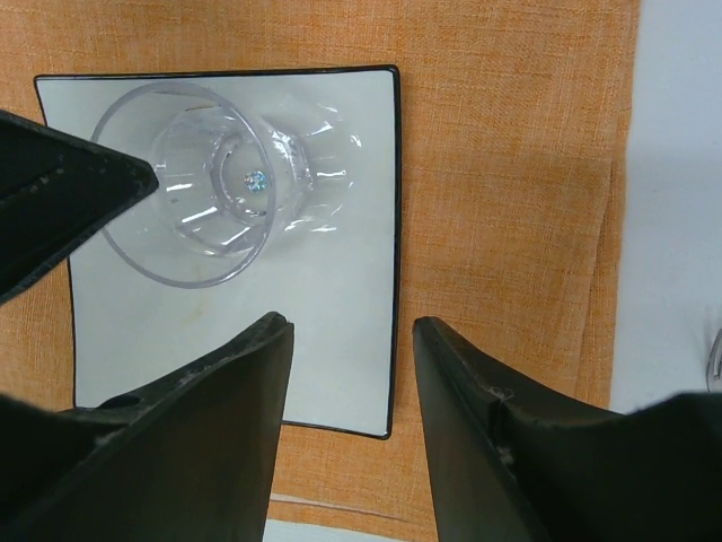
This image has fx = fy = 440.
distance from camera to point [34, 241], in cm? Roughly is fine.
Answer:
The depth is 14cm.
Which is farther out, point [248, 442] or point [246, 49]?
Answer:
Point [246, 49] is more distant.
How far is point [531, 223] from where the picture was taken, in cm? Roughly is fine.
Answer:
About 26cm.
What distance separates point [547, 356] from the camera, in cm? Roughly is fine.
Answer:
25cm.
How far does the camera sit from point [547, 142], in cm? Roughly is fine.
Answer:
Maybe 25cm.
